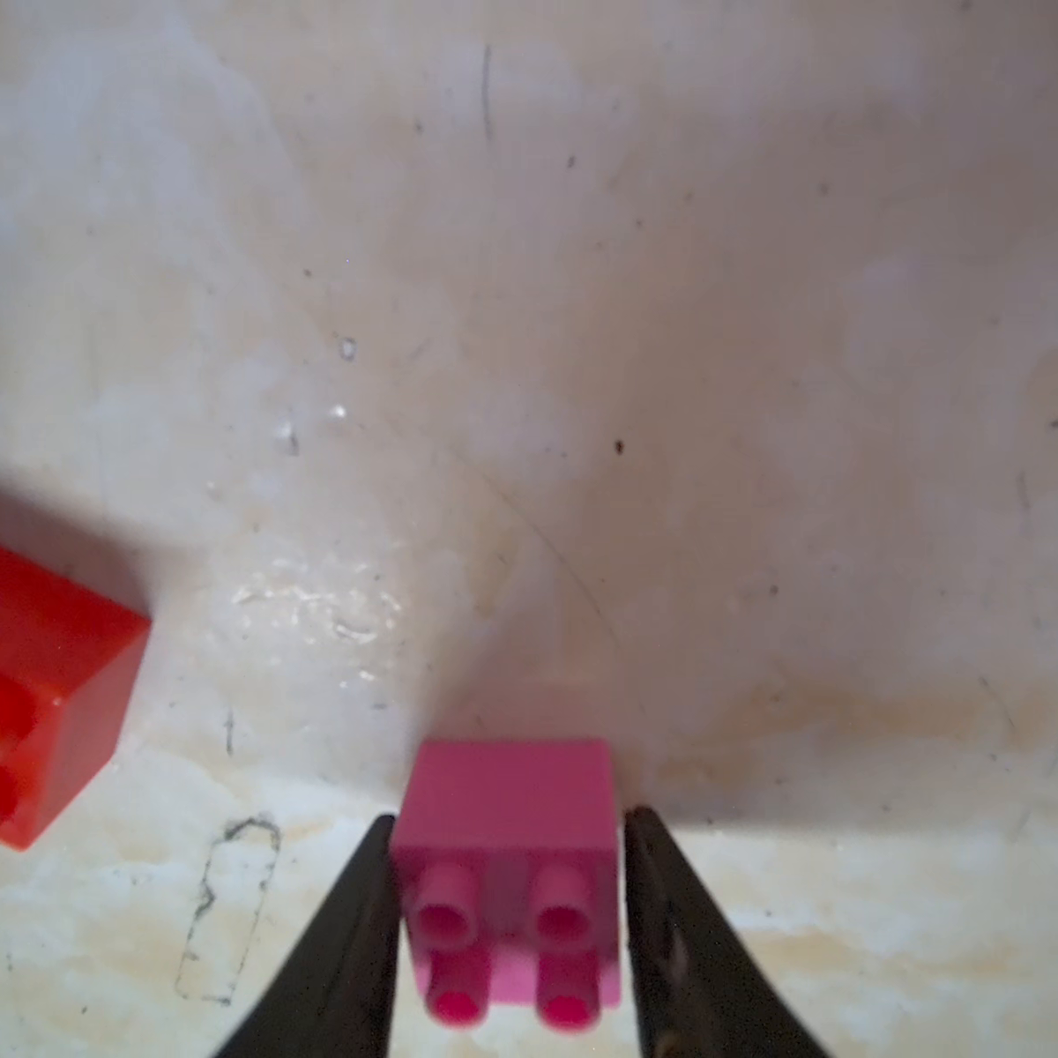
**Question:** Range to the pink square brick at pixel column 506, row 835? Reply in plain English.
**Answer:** Seen from the camera, the pink square brick at pixel column 506, row 835 lies at a depth of 82 mm.

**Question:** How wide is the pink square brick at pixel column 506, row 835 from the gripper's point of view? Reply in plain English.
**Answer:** The pink square brick at pixel column 506, row 835 measures 31 mm across.

